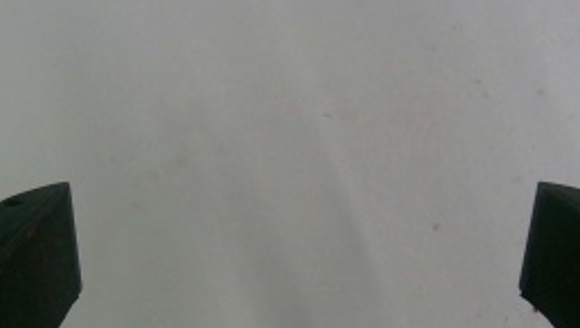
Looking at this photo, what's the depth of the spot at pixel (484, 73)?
I'd say 0.194 m.
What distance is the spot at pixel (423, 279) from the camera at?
It's roughly 0.189 m from the lens.
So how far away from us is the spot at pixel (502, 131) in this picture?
The camera is 0.194 m from the spot at pixel (502, 131).
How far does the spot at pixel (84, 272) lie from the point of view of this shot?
About 0.182 m from the camera.
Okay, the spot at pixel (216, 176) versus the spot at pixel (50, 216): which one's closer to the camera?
It looks like the spot at pixel (50, 216) is nearer.
